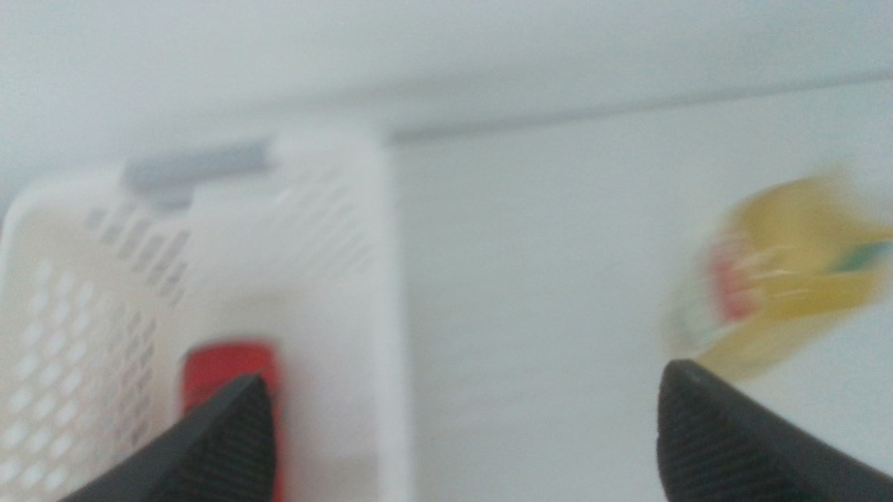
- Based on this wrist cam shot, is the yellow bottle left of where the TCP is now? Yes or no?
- no
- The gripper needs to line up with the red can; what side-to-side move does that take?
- 13.1cm to the left
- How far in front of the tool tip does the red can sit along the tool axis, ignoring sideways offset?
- 22.4cm
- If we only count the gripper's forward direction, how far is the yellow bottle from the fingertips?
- 16.6cm
